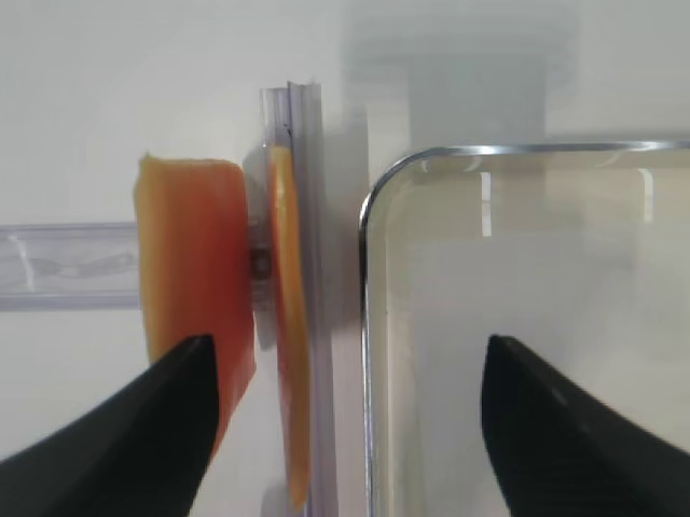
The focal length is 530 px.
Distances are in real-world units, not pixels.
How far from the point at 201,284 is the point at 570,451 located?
93mm

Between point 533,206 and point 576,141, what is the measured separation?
2.8 centimetres

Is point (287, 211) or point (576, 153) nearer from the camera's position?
point (287, 211)

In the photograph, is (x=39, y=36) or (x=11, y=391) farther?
(x=11, y=391)

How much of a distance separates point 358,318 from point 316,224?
43 millimetres

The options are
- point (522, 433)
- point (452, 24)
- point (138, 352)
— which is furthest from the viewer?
point (138, 352)

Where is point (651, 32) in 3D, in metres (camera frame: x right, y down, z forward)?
(0.110, -0.073, 0.192)

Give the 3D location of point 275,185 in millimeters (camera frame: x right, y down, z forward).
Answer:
(-16, -11, 116)

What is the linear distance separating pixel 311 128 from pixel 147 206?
10.1cm

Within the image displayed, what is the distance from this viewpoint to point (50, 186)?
210mm

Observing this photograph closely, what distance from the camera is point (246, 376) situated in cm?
18.9

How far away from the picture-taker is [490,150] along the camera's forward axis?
7.88 inches

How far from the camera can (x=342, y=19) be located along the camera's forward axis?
0.195 meters

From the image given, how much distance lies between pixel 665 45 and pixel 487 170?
0.076m

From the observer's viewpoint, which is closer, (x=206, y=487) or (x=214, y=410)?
(x=214, y=410)

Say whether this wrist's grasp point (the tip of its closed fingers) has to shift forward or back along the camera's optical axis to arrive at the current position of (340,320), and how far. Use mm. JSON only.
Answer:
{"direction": "forward", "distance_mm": 97}

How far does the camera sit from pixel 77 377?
0.741ft

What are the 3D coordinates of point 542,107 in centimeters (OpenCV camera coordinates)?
(7.4, -4.8, 19.9)

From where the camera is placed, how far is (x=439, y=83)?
199 millimetres

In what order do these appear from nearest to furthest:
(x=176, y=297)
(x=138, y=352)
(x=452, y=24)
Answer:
(x=176, y=297), (x=452, y=24), (x=138, y=352)

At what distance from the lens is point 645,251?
0.689ft

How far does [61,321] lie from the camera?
22.1 centimetres

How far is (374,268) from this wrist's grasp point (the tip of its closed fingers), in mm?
93

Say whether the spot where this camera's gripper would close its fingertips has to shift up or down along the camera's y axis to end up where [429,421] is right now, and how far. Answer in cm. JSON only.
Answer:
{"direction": "down", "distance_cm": 5.2}

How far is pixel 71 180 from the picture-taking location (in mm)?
209

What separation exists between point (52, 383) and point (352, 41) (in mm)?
188

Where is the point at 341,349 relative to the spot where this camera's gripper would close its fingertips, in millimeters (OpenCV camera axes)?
(-3, 20, 99)
